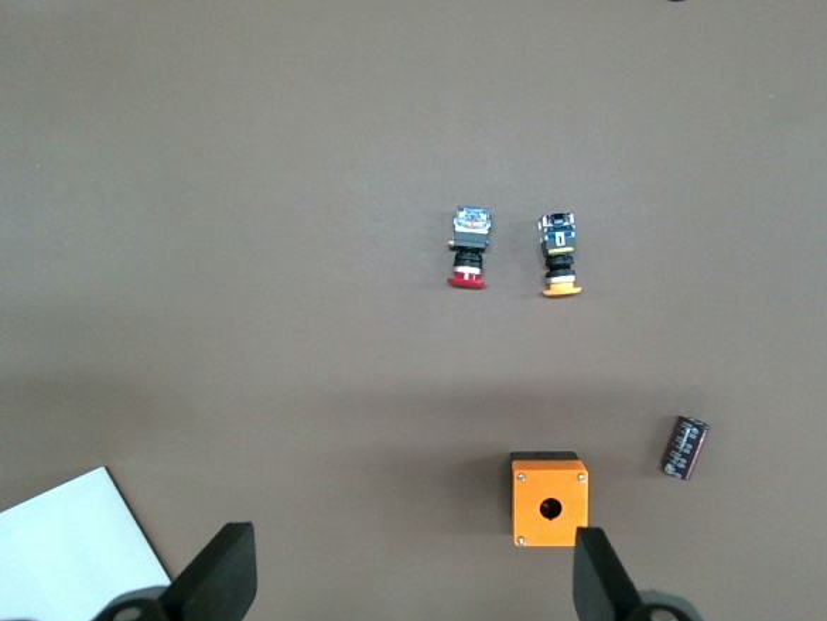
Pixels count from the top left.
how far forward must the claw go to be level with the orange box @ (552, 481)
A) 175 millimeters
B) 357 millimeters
B) 357 millimeters
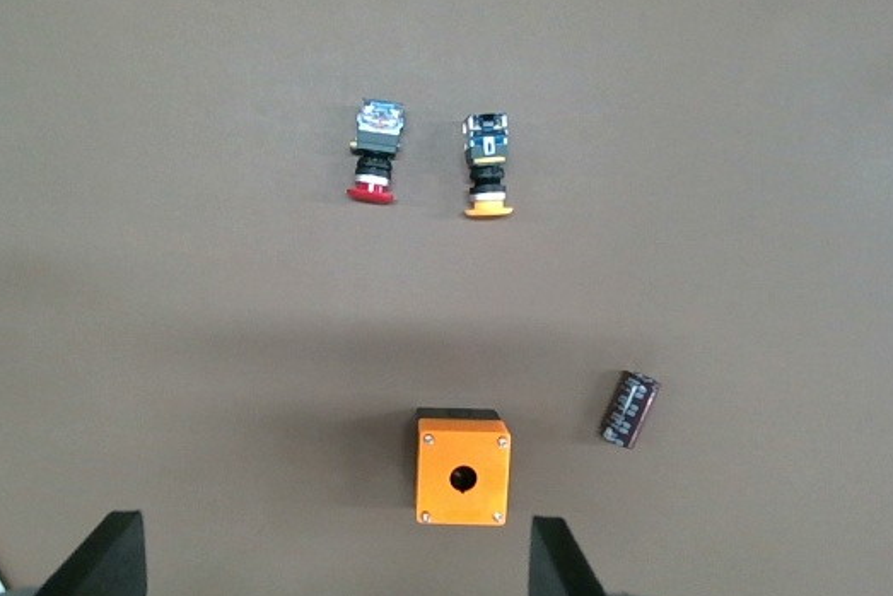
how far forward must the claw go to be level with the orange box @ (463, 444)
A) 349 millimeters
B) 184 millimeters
A) 349 millimeters
